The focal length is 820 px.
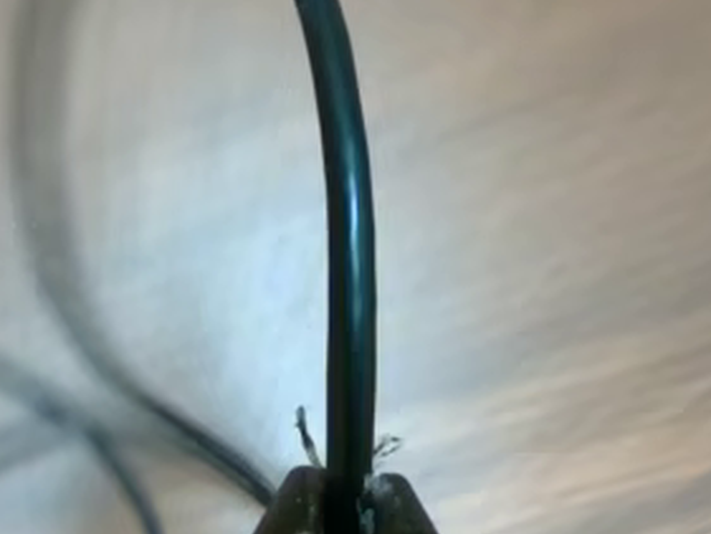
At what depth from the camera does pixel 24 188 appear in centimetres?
29.1

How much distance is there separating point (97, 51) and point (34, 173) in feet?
0.172

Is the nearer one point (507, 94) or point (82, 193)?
point (82, 193)

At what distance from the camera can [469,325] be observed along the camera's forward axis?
1.021ft

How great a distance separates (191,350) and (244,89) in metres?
0.101

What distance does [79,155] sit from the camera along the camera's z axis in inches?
11.69

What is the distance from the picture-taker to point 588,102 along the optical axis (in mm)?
341

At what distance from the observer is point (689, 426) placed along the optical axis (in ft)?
1.048

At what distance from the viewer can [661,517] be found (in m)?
0.310

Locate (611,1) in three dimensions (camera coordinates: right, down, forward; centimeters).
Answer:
(11.2, -11.7, 35.4)

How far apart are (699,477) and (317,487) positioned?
0.271m

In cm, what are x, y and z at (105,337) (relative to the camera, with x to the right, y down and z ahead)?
(-8.6, 2.4, 28.6)

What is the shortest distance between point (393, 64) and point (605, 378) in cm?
14.8

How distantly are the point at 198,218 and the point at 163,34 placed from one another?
75 millimetres

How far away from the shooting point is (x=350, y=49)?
32.6 cm

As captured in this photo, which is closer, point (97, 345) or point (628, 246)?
point (97, 345)

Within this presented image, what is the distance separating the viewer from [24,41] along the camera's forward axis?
0.990 feet

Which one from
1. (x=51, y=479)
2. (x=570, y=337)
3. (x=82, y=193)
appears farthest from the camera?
(x=570, y=337)

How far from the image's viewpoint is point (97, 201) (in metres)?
0.295

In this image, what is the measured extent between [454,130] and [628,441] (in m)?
0.137

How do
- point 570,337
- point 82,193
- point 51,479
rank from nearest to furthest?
point 51,479, point 82,193, point 570,337

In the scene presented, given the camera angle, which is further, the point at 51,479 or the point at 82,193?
the point at 82,193

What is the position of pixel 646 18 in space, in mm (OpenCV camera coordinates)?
(128, -110, 356)
